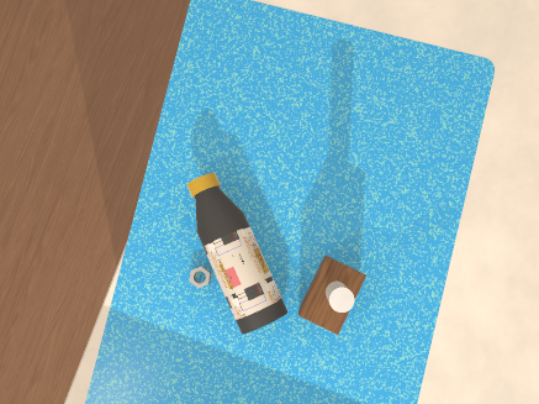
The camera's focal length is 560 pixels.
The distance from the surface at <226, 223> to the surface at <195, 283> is 79 millimetres.
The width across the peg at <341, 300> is 20 millimetres.
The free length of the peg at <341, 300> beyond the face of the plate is 69 millimetres.
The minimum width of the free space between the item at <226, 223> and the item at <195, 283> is 10 millimetres.
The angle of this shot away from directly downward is 5°.
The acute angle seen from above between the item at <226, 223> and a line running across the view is 66°.
